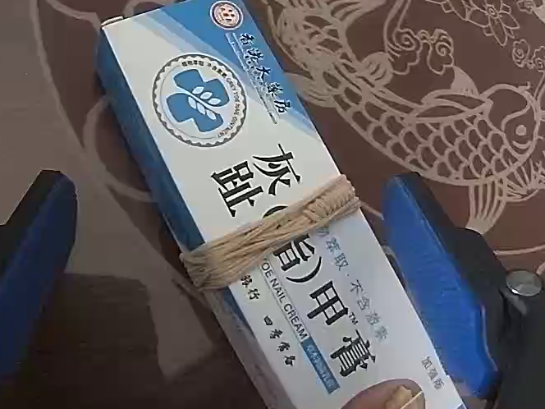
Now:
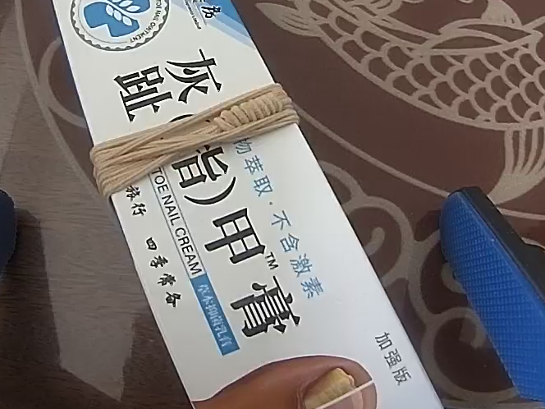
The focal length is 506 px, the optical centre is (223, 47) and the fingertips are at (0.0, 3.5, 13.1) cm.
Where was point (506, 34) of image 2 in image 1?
[468, 102]
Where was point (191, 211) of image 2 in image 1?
[293, 288]
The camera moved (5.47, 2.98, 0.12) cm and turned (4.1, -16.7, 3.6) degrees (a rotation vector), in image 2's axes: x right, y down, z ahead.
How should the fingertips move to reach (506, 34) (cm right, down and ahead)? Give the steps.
In image 1: (468, 102)
Lens distortion: large, but it has little effect on this depth
Without the rotation = (468, 102) rotated by (-4.1, 16.7, -3.6) degrees = (697, 131)
Shift in x = 697 - 506 = 191 px
Pixels from centre = 697 - 223 = 474 px
Depth = (focal length · move right - pixels from centre · move ahead) / shift = (506 · 5.47 - 474 · 0.12) / 191 = (2767.82 - 56.88) / 191 = 2710.94 / 191 = 14.2 cm
Right of the camera ≈ 8.9 cm
Down from the camera ≈ -0.4 cm
From the fingertips = (right, down, depth) - fingertips = (8.9, -0.4, 14.2) - (0.0, 3.5, 13.1) = (8.9, -3.9, 1.1) cm
Would the fingertips close on that exact spot? no
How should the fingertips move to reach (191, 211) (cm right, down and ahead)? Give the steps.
In image 1: (293, 288)
Lens distortion: large, but it has little effect on this depth
Without the rotation = (293, 288) rotated by (-4.1, 16.7, -3.6) degrees = (480, 350)
Shift in x = 480 - 191 = 289 px
Pixels from centre = 480 - 223 = 257 px
Depth = (focal length · move right - pixels from centre · move ahead) / shift = (506 · 5.47 - 257 · 0.12) / 289 = (2767.82 - 30.84) / 289 = 2736.98 / 289 = 9.5 cm
Right of the camera = (x - centre x) · depth / focal length = (191 - 223) · 9.5 / 506 = -0.6 cm
Down from the camera = (y - centre y) · depth / focal length = (211 - 47) · 9.5 / 506 = 3.1 cm
From the fingertips = (right, down, depth) - fingertips = (-0.6, 3.1, 9.5) - (0.0, 3.5, 13.1) = (-0.6, -0.4, -3.6) cm
Would the fingertips close on that exact spot? maybe
